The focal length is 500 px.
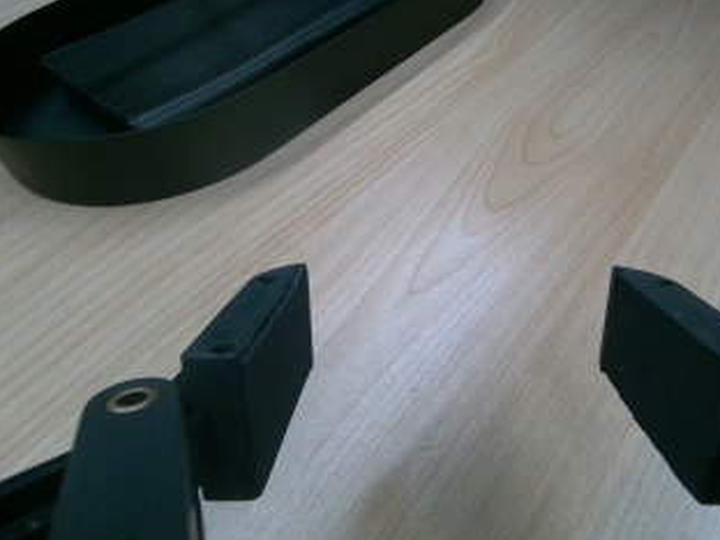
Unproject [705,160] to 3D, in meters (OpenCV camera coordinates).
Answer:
(0.132, -0.042, 0.178)

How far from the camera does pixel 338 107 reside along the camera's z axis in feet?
0.766

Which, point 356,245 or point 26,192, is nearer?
point 356,245

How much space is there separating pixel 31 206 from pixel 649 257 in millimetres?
235

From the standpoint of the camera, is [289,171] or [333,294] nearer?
[333,294]

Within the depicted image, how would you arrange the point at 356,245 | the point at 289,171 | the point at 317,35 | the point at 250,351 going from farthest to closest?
the point at 317,35, the point at 289,171, the point at 356,245, the point at 250,351

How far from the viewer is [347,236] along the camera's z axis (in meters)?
0.180

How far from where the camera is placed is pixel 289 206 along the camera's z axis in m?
0.194

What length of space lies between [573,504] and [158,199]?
0.593 feet

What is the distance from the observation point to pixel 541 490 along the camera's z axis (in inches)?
4.55

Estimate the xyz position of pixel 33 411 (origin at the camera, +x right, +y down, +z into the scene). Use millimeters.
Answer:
(-93, 41, 152)

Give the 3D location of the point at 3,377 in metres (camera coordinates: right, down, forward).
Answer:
(-0.107, 0.032, 0.161)

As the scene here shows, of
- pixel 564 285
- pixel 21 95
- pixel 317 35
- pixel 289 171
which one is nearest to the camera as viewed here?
pixel 564 285

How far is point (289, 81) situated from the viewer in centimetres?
20.4

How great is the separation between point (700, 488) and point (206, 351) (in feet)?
0.238

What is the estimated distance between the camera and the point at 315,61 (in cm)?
20.9

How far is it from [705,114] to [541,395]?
15.2 cm

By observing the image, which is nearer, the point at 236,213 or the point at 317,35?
the point at 236,213

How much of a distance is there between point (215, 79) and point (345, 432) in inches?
6.29

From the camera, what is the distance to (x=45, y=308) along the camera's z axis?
0.178 m

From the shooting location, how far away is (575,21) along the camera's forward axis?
259 mm

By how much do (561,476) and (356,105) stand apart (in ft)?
0.588

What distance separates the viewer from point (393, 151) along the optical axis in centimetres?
20.8
